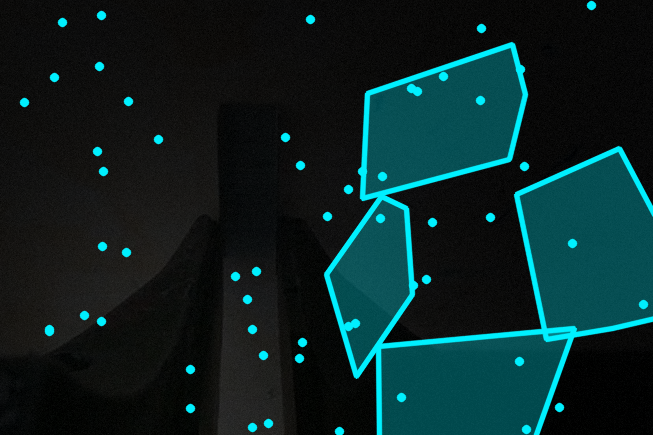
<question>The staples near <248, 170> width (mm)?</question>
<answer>13</answer>
